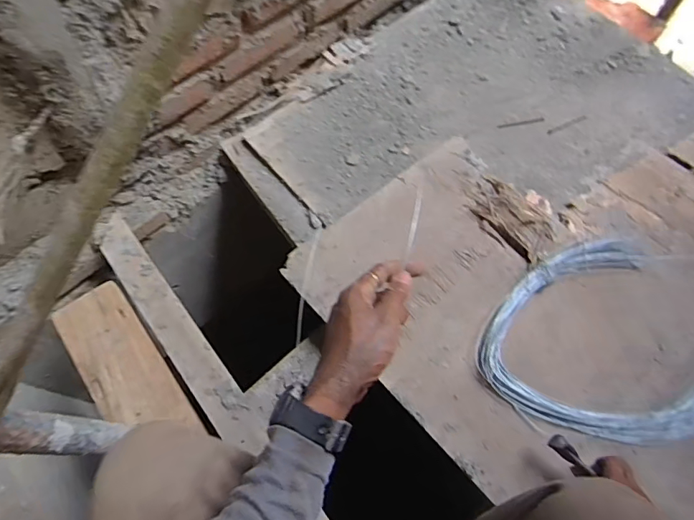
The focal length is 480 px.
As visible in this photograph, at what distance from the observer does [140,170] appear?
0.955m

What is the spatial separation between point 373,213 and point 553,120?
0.460 metres

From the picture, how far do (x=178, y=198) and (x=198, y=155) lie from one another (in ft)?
0.341

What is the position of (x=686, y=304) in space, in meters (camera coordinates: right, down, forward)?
(0.594, 0.078, 0.831)

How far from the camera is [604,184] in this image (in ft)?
3.130

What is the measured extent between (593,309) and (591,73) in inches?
23.83

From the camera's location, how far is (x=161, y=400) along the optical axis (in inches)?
29.96

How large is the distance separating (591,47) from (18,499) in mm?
1456

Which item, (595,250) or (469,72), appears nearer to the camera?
(595,250)

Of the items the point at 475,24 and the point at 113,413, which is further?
the point at 475,24

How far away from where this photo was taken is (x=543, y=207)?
91.4 centimetres

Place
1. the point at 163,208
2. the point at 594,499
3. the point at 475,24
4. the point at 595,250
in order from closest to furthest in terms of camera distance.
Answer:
the point at 594,499
the point at 595,250
the point at 163,208
the point at 475,24

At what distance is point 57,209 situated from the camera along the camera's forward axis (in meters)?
0.878

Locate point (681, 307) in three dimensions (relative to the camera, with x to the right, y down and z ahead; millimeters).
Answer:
(583, 83, 827)

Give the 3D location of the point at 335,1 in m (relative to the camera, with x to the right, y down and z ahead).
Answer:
(-0.024, -0.557, 1.029)

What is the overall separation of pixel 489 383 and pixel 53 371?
3.153 feet

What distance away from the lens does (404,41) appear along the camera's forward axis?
1.121 meters

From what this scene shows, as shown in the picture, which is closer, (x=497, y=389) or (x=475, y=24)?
(x=497, y=389)

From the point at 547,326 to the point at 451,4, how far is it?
831mm

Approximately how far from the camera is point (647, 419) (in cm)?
74.4

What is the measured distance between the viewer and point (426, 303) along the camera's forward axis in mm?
824

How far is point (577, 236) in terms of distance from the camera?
34.41 inches

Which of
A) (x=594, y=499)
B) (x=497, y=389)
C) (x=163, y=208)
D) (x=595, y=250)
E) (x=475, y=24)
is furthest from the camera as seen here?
(x=475, y=24)
